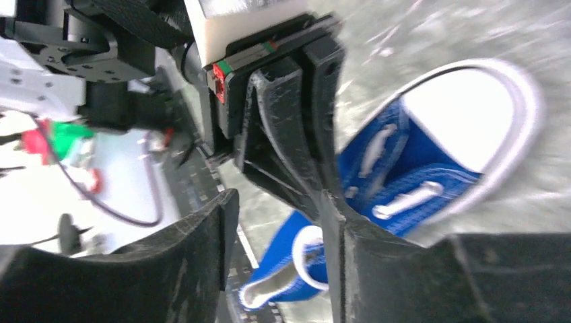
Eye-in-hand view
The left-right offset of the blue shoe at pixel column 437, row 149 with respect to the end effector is 9.4 cm right.
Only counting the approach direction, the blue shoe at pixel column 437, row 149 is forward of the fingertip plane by 3.7 cm.
